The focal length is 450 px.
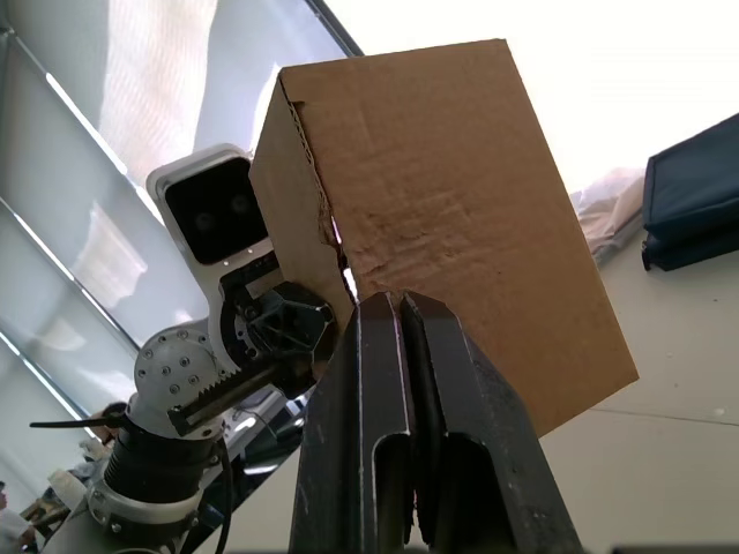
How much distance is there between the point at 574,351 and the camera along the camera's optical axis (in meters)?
0.118

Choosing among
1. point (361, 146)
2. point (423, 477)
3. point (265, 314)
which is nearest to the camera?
point (423, 477)

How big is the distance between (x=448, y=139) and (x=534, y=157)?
0.085ft

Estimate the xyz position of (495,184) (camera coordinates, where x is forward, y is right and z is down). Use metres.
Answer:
(0.120, 0.034, -0.024)

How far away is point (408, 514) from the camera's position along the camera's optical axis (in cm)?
6.2

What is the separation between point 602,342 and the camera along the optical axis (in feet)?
0.398

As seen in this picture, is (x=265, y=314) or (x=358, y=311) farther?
(x=265, y=314)

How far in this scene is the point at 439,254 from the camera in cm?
11.3

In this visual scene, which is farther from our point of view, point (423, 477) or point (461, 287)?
point (461, 287)

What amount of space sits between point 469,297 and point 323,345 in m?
0.049

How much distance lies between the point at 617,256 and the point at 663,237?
0.391 ft

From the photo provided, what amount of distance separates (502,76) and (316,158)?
61 millimetres

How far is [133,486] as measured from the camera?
25.0 cm

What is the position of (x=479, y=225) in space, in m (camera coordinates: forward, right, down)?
(0.117, 0.029, -0.013)

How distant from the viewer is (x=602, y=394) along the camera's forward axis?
11.9 cm

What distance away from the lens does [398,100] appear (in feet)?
0.377

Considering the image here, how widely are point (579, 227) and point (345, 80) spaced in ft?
0.248

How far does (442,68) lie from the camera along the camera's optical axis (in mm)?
120

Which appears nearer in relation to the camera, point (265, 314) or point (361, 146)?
point (361, 146)

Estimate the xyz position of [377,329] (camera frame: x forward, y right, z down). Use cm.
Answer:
(7.7, 0.1, 1.0)

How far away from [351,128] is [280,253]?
2.59 inches

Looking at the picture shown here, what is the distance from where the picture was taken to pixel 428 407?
0.210 ft

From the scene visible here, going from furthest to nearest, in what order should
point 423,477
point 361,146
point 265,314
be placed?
point 265,314 → point 361,146 → point 423,477
